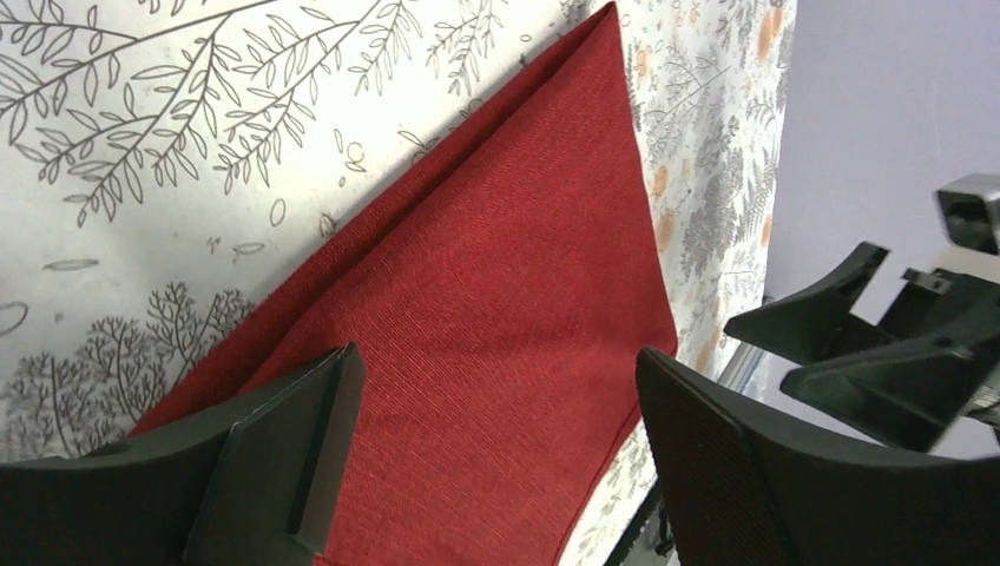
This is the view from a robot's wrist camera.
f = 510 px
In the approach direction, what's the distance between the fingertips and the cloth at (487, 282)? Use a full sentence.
The forward offset of the cloth at (487, 282) from the gripper's fingertips along the tool axis is 2.1 inches.

